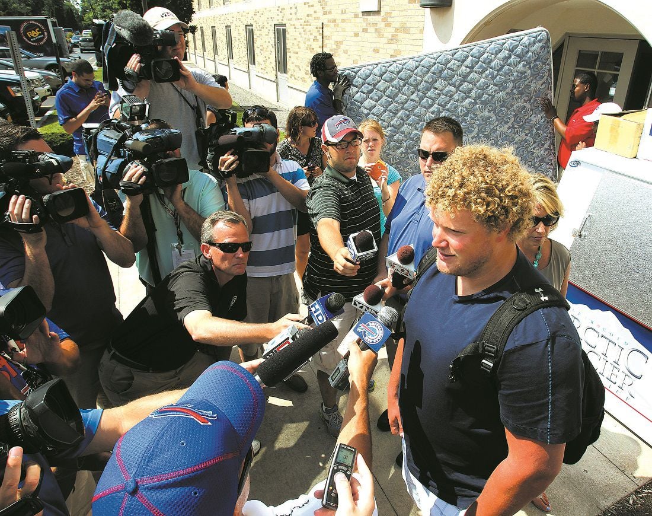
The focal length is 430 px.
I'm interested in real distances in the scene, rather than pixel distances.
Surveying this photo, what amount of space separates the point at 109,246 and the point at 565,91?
7.28m

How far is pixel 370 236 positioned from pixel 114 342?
155cm

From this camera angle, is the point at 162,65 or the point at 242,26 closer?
the point at 162,65

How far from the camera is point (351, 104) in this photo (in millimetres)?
5078

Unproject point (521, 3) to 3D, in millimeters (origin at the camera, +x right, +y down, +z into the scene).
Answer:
(2707, -3528, 5957)

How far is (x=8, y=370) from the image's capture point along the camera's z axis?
70.0 inches

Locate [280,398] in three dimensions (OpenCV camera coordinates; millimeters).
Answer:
(-356, 1087, 3332)

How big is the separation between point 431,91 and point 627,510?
412 centimetres

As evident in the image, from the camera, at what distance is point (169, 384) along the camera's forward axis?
8.16 feet

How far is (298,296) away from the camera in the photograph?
3545mm

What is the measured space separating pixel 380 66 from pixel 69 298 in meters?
4.01

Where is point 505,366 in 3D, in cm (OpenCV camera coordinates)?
(57, 34, 137)

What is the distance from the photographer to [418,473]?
1.87 m

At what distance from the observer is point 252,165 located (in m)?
2.89

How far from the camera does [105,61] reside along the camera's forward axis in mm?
3025

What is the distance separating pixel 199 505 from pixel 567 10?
8106 mm

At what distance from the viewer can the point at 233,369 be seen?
116cm

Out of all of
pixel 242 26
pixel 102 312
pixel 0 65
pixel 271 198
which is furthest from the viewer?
pixel 242 26

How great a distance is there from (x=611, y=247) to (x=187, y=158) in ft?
10.8

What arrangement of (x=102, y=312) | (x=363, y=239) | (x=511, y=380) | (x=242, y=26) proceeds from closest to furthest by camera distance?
(x=511, y=380) → (x=363, y=239) → (x=102, y=312) → (x=242, y=26)

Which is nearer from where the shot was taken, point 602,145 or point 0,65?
point 602,145

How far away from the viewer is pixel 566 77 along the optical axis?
6941 mm
